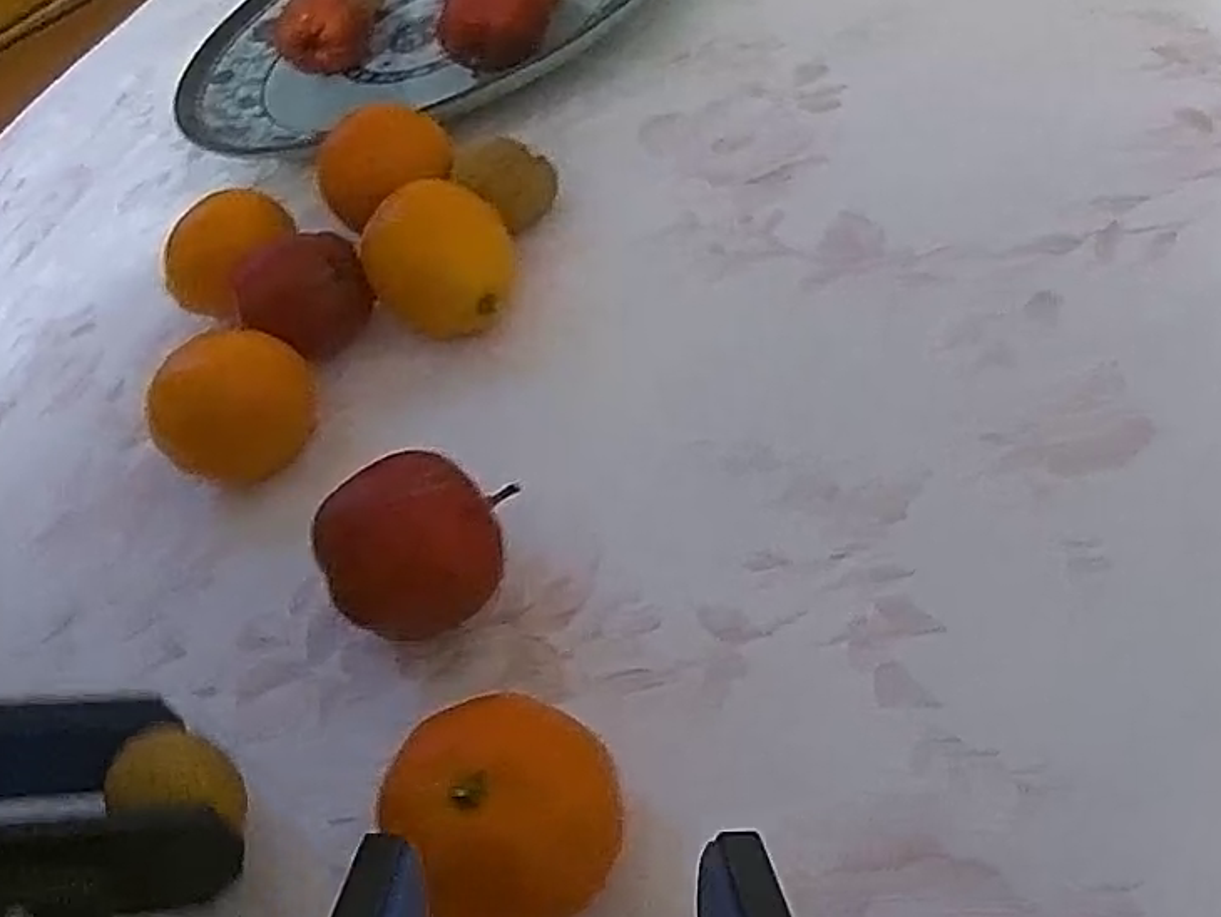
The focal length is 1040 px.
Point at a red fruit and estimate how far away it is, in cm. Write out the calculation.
Position in the image: (402, 536)
Opposite edges: (328, 588), (494, 505)
Apparent span = √((494 - 328)² + (588 - 505)²) = 186 px
True span ≈ 3.1 cm
Distance from the camera = focal length × true span / apparent span = 1040 × 3.1 / 186 = 17.3 cm
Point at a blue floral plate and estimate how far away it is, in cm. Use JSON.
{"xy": [245, 97], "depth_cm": 31.1}
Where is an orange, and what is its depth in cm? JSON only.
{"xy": [504, 792], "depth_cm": 13.7}
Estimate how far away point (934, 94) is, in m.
0.223
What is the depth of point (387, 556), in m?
0.166
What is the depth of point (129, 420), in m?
0.248
